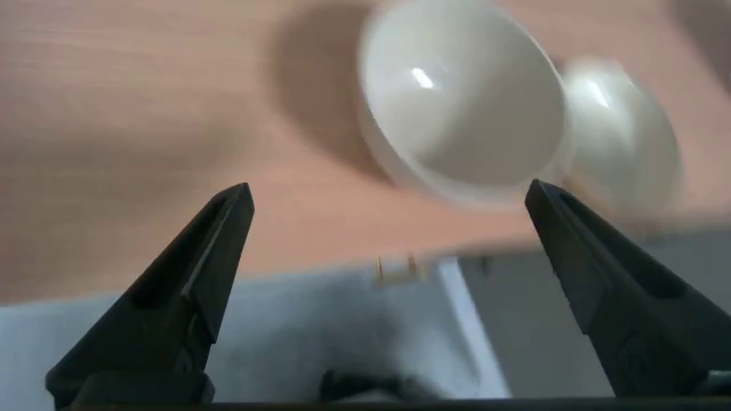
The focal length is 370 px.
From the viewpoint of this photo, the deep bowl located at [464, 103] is 28 cm away.
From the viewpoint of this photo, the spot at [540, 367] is 86 cm away.
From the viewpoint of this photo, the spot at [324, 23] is 29 cm away.
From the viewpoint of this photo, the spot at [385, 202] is 26 cm away.
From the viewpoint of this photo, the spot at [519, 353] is 92 cm away.
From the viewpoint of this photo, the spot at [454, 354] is 109 cm away.
